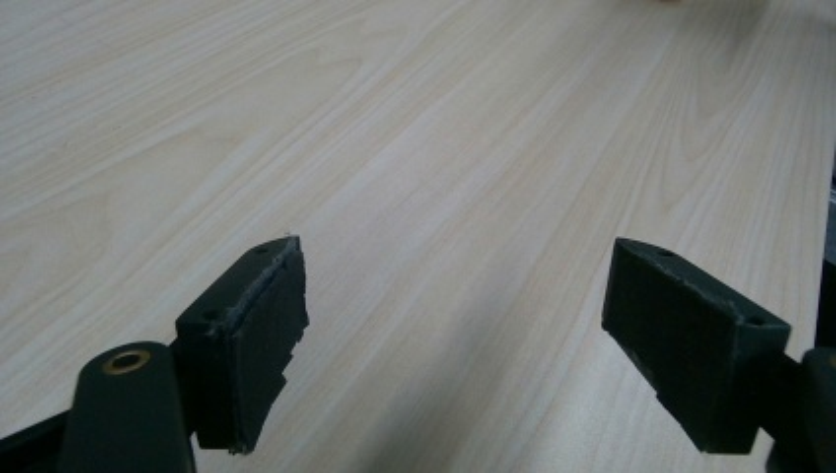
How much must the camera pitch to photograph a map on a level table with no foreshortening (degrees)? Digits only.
33

